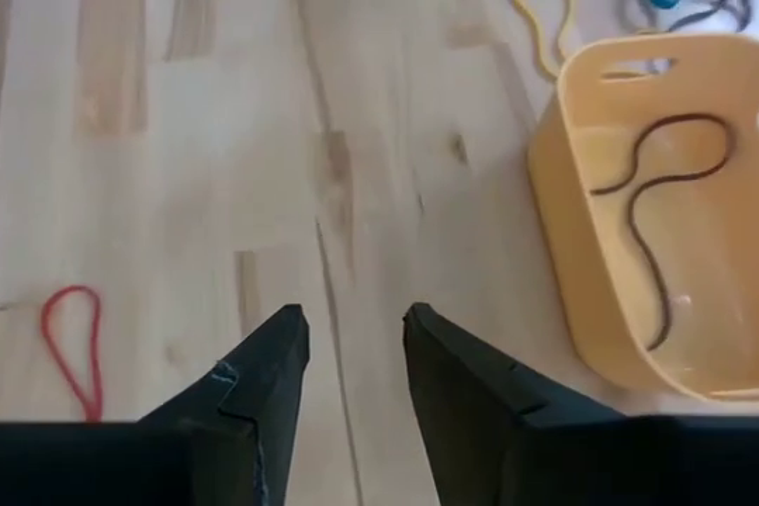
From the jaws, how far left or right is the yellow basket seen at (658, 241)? Roughly 16.0 cm right for the yellow basket seen at (658, 241).
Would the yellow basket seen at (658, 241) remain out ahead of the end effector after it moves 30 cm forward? no
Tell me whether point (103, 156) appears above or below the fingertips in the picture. Point (103, 156) appears above the fingertips in the picture.
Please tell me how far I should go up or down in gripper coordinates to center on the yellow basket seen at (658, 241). In the tool frame, the vertical correction needed to align with the yellow basket seen at (658, 241) is 2.1 cm down.
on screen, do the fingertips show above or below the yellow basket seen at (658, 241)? In the image, the fingertips are below the yellow basket seen at (658, 241).
